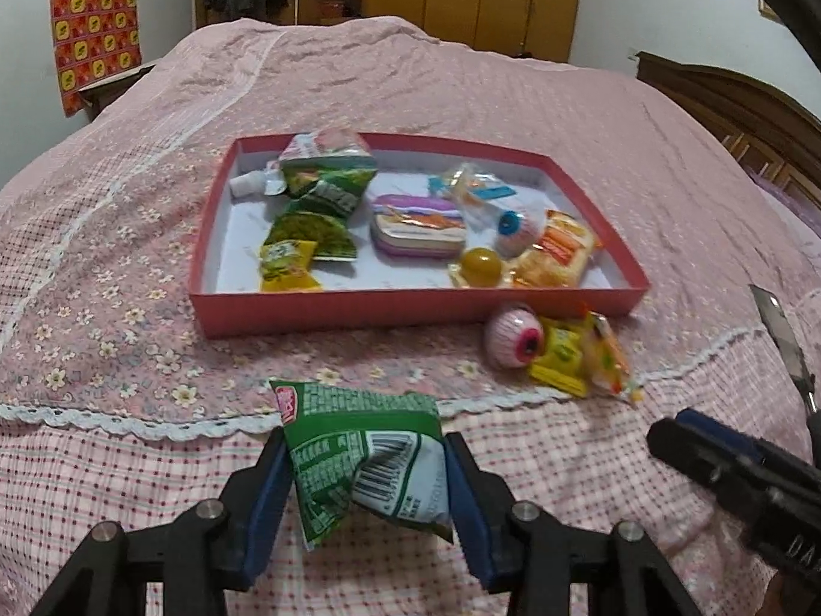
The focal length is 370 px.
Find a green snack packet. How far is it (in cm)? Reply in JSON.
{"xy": [371, 450], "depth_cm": 9.7}
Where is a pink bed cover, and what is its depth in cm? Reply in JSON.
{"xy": [64, 396], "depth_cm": 13.0}
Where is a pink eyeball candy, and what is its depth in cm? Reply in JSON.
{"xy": [514, 333], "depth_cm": 16.8}
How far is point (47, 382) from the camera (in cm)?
12.9
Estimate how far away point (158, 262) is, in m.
0.195
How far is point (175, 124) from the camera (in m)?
0.393
